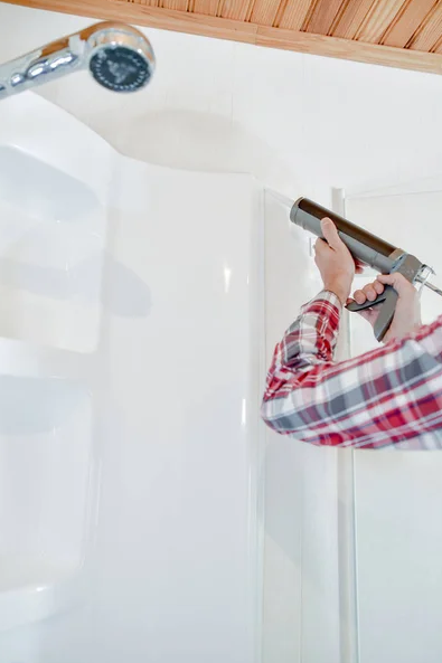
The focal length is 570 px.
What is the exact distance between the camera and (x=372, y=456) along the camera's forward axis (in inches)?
37.6

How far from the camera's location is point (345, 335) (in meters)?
1.02

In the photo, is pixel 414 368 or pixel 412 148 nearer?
pixel 414 368

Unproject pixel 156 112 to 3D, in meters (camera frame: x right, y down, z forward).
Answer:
(-0.12, -0.42, 1.09)

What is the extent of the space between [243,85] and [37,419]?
0.76 metres

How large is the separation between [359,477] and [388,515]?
7 cm

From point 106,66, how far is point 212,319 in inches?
17.4

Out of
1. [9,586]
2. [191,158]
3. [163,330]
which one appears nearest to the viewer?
[9,586]

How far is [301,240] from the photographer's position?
1032mm

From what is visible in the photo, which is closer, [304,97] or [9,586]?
[9,586]

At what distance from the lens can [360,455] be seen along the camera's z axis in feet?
3.15

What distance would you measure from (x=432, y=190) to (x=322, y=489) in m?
0.57

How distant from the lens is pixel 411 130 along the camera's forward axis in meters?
1.16

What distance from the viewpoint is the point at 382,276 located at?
0.78m

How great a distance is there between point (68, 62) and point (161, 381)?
0.48m

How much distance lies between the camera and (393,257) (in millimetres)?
809

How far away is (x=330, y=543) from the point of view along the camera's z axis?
935 mm

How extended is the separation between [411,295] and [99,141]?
1.80 feet

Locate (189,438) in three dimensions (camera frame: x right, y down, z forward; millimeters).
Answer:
(-48, 164, 875)

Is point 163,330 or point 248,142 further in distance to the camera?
point 248,142

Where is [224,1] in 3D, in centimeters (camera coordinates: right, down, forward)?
(1, -62, 108)

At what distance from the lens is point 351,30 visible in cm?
115

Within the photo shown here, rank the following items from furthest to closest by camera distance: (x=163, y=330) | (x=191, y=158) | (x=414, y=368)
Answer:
(x=191, y=158) → (x=163, y=330) → (x=414, y=368)
